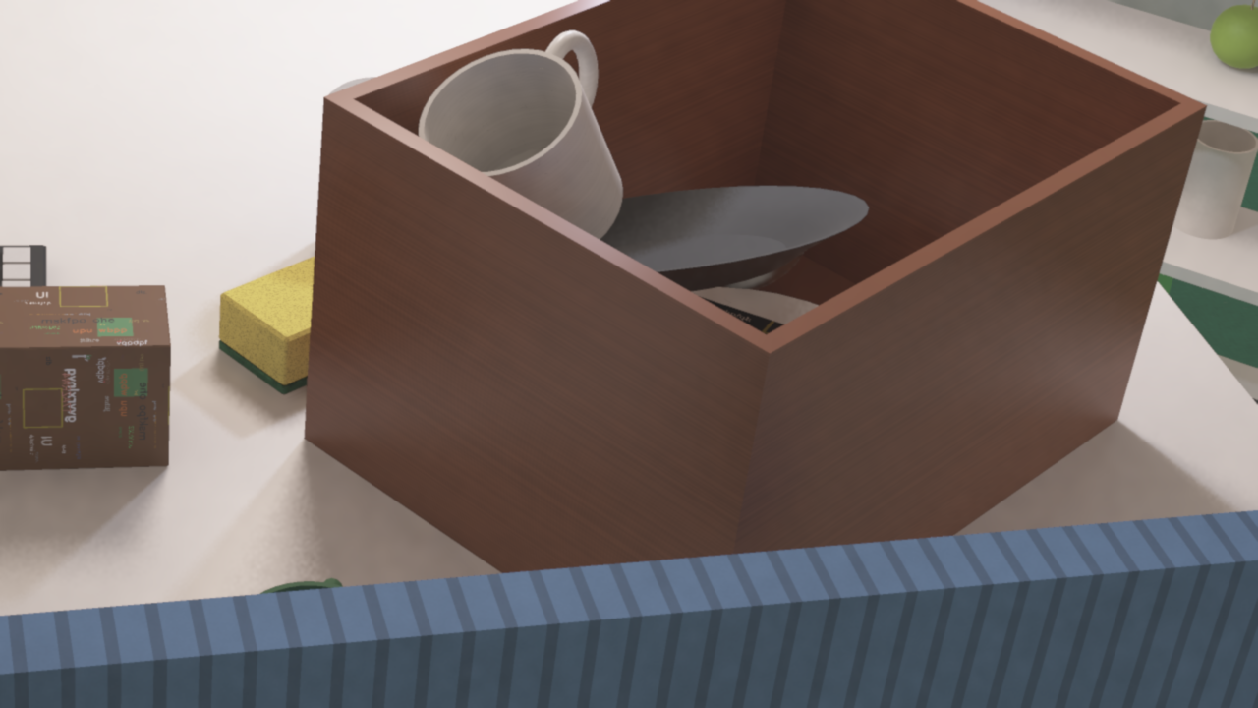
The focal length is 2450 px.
In camera coordinates, the mug located at (523, 120) has a depth of 1.32 m.
Point (1099, 69) lies at roughly 1.41 m from the camera.
The distance between the lens and point (878, 514) is 1.30 m.
Point (1099, 69) and the mug located at (523, 120) are 0.34 m apart.
Ranking point (657, 292) and point (685, 188) by depth, the farther comes out as point (685, 188).
The estimated depth of point (745, 225) from the camera is 1.39 m.
Point (415, 18) is at a depth of 1.85 m.
